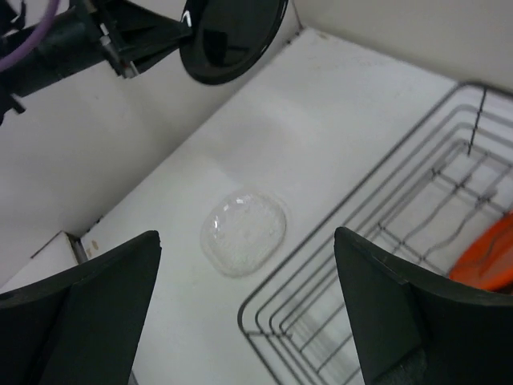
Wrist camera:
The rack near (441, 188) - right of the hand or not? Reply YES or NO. YES.
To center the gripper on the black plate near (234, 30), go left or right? My answer: left.
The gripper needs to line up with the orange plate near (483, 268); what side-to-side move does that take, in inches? 9.2 in to the right or so.
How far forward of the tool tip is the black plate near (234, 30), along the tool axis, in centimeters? About 24.1 cm along the axis.
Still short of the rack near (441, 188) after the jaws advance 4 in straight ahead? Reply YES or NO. YES.
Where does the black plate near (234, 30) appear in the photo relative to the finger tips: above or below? In the photo, the black plate near (234, 30) is above the finger tips.
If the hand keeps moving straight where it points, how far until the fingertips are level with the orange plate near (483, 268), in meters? The orange plate near (483, 268) is 0.065 m ahead.
